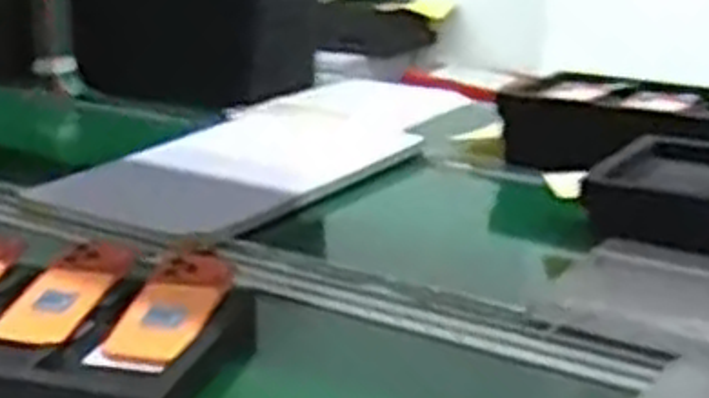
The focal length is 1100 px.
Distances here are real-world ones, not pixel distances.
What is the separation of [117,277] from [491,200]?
641 mm

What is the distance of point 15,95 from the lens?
6.349 ft

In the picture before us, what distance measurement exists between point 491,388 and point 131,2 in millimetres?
1124

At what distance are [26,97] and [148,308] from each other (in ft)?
3.470

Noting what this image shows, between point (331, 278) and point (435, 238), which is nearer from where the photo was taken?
point (331, 278)

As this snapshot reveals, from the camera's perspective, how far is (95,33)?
1.855 metres

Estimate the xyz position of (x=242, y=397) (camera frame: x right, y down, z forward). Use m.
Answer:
(-0.091, 0.162, 0.893)

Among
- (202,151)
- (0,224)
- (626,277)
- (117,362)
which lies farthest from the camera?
(202,151)

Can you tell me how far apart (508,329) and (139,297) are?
33.6 cm

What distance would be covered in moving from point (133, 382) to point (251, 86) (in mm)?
1088

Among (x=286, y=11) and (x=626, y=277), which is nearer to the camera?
(x=626, y=277)

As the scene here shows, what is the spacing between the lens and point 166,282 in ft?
3.290

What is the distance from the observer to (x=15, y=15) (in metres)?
1.983

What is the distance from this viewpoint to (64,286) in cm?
101.2

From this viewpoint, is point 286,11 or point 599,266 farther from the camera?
point 286,11

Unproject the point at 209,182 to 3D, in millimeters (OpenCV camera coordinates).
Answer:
(-189, -22, 1430)

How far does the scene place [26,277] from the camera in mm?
1042

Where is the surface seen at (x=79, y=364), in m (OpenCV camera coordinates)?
(-0.232, 0.139, 0.907)

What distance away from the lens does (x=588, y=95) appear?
151.0 centimetres

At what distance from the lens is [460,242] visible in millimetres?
1512

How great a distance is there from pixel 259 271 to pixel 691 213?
0.447 metres

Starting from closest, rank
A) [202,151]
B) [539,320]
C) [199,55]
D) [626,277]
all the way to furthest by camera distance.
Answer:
[539,320] < [626,277] < [202,151] < [199,55]

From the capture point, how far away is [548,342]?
0.987 metres
